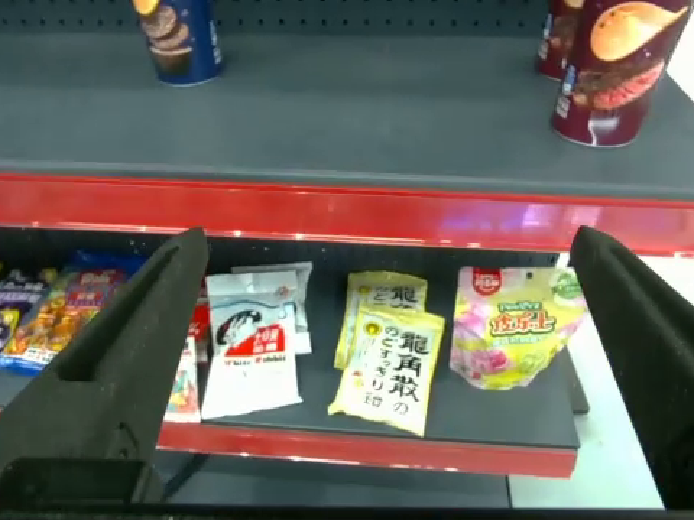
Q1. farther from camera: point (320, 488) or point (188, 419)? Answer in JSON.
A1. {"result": "point (320, 488)"}

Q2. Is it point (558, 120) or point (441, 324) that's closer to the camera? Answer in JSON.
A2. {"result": "point (558, 120)"}

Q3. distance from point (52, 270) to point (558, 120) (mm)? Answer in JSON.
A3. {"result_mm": 840}

